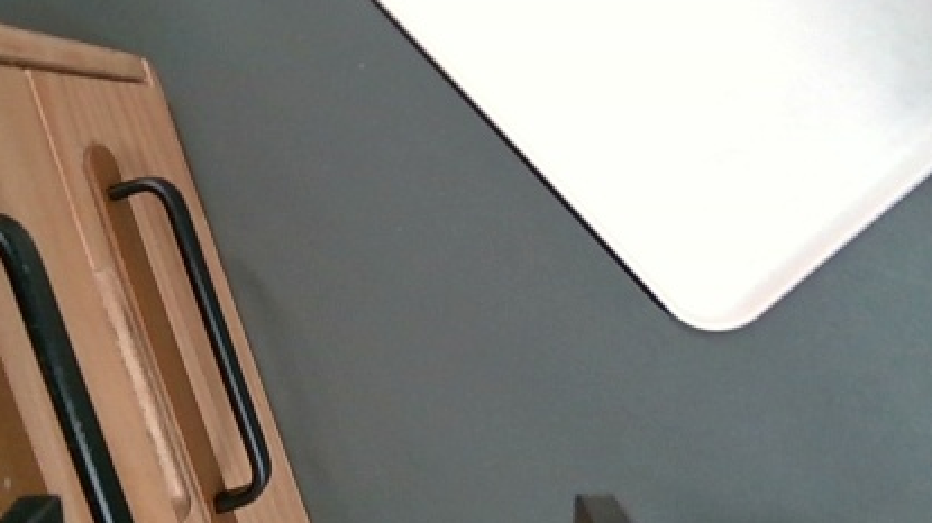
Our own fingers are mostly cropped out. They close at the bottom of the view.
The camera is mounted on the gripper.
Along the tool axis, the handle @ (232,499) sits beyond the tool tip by 253 mm.
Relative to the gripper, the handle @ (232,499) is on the left.
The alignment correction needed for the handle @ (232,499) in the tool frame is 57 mm to the left and 120 mm down.
